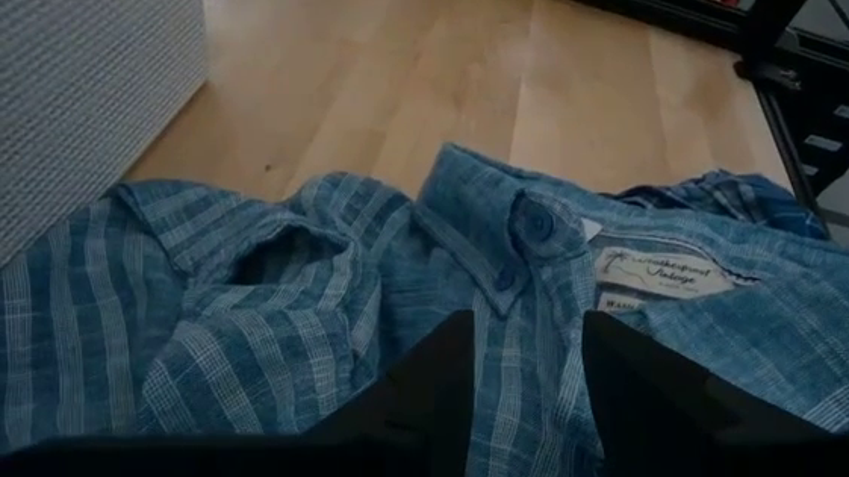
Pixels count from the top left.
How far in front of the end effector tip, along its axis, is the collar @ (527, 221)? Give it in cm. A rough figure will do. Number only. Answer: 7
